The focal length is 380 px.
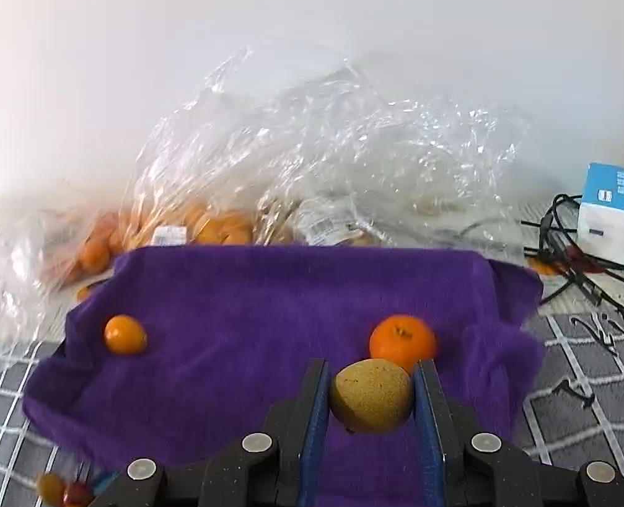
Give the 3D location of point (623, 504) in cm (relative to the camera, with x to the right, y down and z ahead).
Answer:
(5.4, 4.6, 4.0)

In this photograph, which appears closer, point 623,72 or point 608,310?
point 608,310

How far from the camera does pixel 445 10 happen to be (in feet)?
1.100

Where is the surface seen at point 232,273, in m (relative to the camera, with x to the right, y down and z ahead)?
(-0.072, 0.017, 0.339)

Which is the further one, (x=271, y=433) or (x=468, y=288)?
(x=468, y=288)

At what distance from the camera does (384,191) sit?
369 millimetres

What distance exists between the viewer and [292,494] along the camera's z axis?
62 millimetres

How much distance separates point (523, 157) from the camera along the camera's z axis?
0.405 metres

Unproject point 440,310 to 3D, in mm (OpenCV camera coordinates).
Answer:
(94, 42, 269)

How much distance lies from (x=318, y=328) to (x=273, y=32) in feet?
1.035

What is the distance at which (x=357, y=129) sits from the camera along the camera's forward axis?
0.365m

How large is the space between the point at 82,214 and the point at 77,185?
0.094 m

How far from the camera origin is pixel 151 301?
33.9 centimetres

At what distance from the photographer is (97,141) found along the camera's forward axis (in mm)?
454

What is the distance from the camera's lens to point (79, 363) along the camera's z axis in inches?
10.46

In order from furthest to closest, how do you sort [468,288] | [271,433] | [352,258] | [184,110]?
[184,110], [352,258], [468,288], [271,433]

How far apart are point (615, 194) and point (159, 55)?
1.720 ft

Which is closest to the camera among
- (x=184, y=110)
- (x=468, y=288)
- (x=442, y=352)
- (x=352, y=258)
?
(x=442, y=352)

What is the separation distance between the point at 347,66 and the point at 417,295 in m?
0.259

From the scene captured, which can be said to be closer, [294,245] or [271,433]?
[271,433]

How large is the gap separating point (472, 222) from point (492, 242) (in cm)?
3.5

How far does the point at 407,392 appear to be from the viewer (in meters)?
0.100

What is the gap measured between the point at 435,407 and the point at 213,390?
19.9cm
